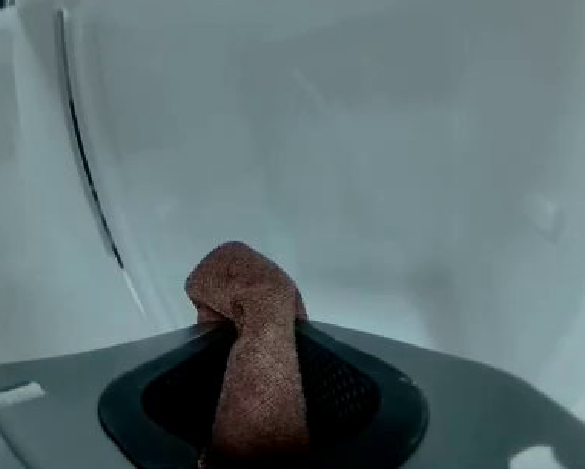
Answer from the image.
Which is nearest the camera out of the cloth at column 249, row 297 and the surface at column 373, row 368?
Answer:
the surface at column 373, row 368
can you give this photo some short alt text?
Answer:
a brown cloth hanging over a black-rimmed opening in front of a pale, shiny surface.
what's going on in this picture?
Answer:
a reddish-brown fuzzy cloth is draped over a dark opening in a grey piece, with a smooth pale curved surface behind it.
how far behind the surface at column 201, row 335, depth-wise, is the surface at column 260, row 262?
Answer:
approx. 21 mm
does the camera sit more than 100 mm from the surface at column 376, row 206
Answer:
yep
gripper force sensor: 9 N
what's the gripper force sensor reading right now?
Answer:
it's reading 9 N.
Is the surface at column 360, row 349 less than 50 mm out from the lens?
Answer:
nope
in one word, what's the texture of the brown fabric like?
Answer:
fuzzy
